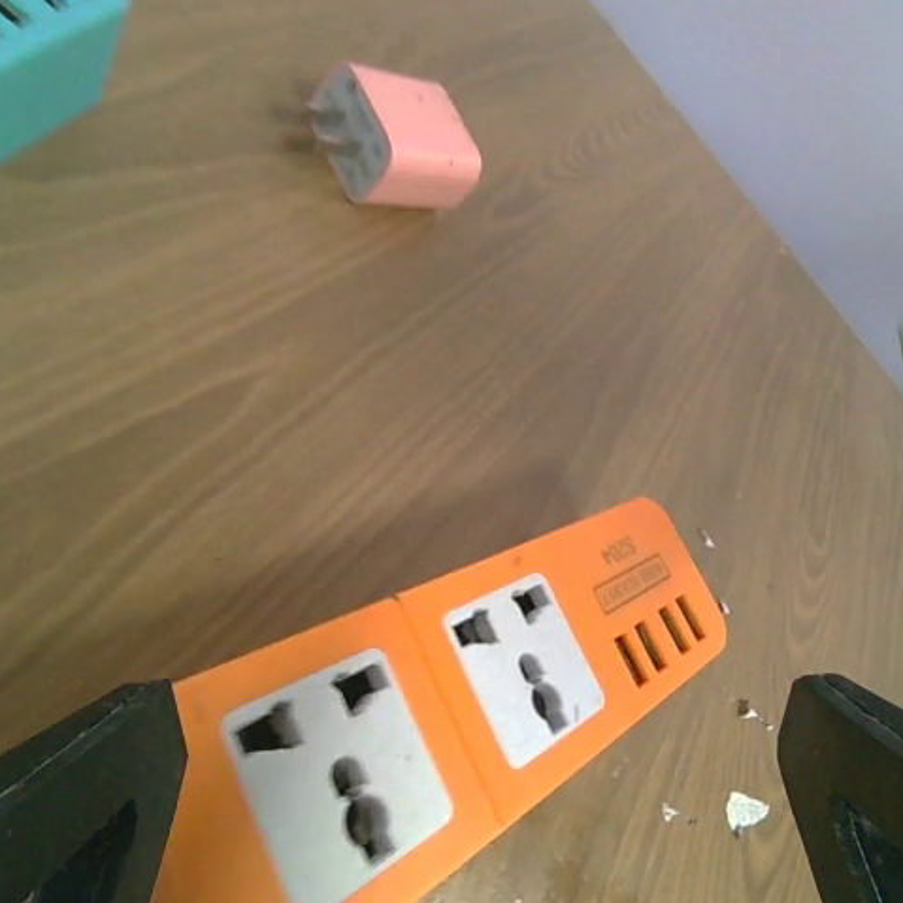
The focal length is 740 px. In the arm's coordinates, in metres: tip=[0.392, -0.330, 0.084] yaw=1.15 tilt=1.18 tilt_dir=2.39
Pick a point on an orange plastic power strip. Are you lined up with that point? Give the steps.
Orange plastic power strip: pixel (619, 574)
Going straight down, the gripper lands at: (332, 781)
Error right in the picture: about 0.075 m
Error up in the picture: about 0.059 m
Picture right, in the arm's axes = (cos(yaw), sin(yaw)) = (cos(1.15), sin(1.15)) = (0.408, 0.913)
Picture up, in the arm's axes = (-sin(yaw), cos(yaw)) = (-0.913, 0.408)
Move = error right * picture right + error up * picture up = 0.075 * (0.408, 0.913) + 0.059 * (-0.913, 0.408) = (-0.023, 0.093) m
Target = tip + move = (0.392, -0.330) + (-0.023, 0.093) = (0.369, -0.237) m
Length of the move = sqrt((-0.023)^2 + 0.093^2) = 0.096 m
Lined up (within 0.02 m)? 0.096 >= 0.02, so no
